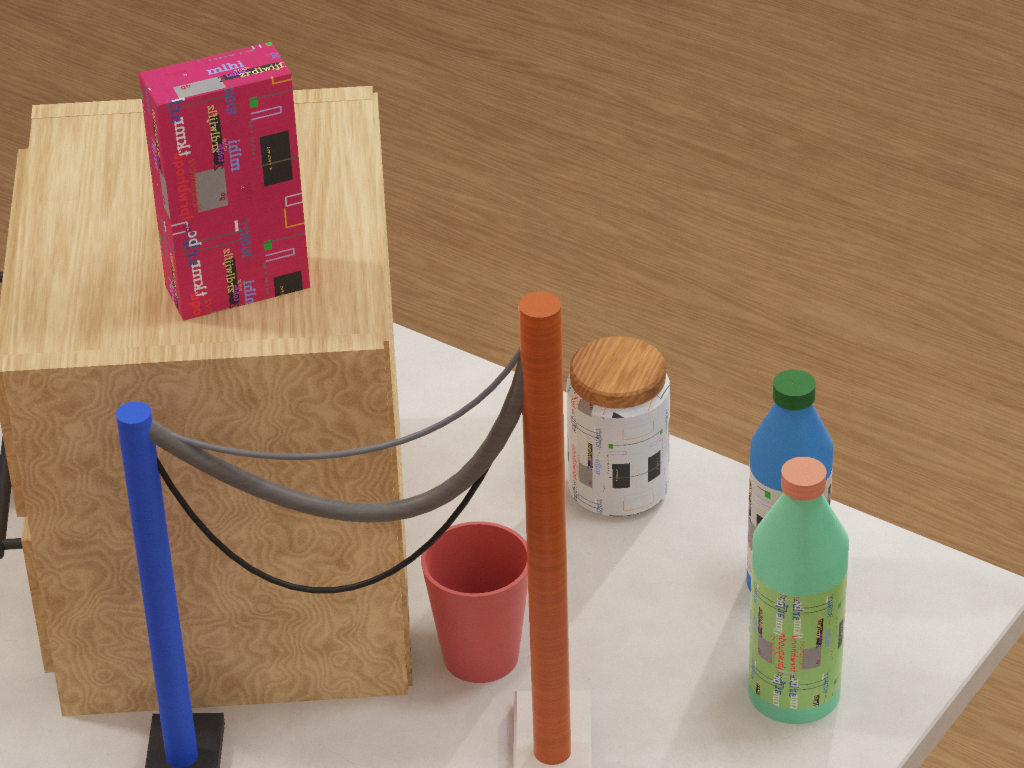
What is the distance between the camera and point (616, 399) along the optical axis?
7.228ft

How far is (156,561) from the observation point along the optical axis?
1.95m

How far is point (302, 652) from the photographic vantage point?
2106mm

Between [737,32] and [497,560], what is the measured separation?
6.222ft

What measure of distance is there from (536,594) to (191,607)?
264mm

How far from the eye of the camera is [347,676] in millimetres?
2123

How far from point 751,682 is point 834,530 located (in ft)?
0.50

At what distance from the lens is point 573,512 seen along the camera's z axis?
228.6cm

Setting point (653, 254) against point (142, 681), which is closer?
point (142, 681)

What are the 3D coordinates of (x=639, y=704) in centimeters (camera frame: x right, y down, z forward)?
(9.1, 22.8, 212.4)

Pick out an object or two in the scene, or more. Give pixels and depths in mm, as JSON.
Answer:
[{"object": "bottle", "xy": [798, 600], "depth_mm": 2029}, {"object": "cup", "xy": [478, 598], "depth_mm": 2077}]

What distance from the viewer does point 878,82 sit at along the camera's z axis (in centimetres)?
382.1

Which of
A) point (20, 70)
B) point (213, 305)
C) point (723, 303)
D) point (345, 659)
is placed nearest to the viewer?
point (213, 305)

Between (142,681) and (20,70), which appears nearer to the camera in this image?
(142,681)

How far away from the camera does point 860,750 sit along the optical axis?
2083mm

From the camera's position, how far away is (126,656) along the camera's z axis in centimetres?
209.8

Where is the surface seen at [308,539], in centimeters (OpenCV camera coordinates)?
(-13.9, 10.6, 203.9)

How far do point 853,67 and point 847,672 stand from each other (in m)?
1.83
